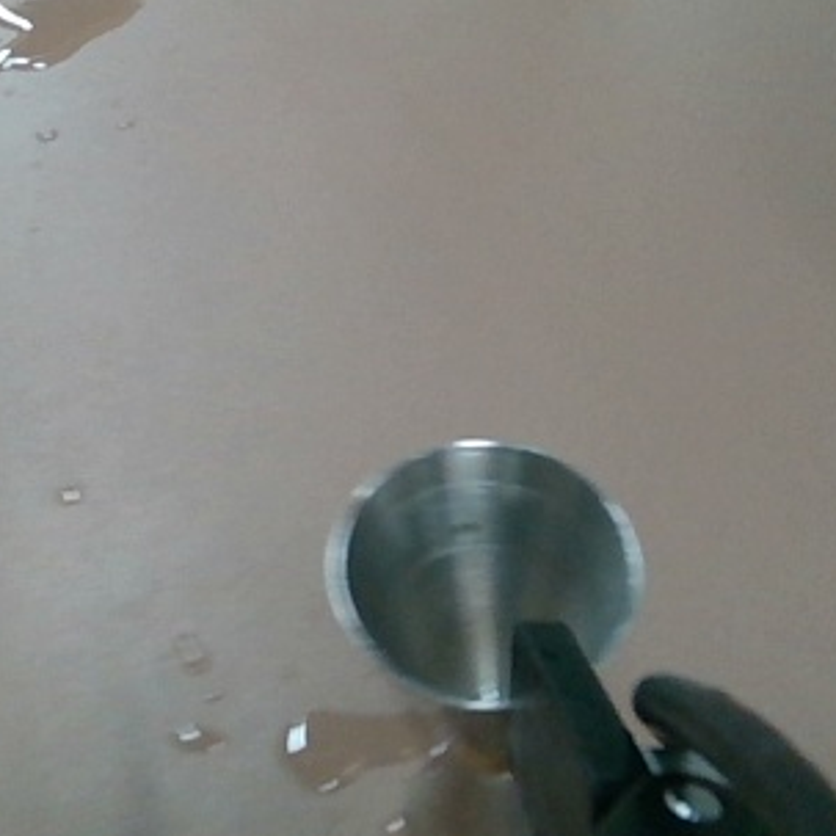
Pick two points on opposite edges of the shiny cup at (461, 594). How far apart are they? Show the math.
Real span ≈ 4.7 cm
Edges: (388, 668), (581, 475)
Span in the image = √((581 − 388)² + (668 − 475)²) = 273 px
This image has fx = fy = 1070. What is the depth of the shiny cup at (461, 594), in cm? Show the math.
Distance from the camera = focal length × real span / span in the image = 1070 × 4.7 / 273 = 18.4 cm
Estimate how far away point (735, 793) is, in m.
0.105
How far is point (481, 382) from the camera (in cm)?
34.7
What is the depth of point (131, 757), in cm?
27.4
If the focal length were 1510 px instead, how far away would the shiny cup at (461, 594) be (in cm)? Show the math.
Distance from the camera = focal length × real span / span in the image = 1510 × 4.7 / 273 = 26.0 cm
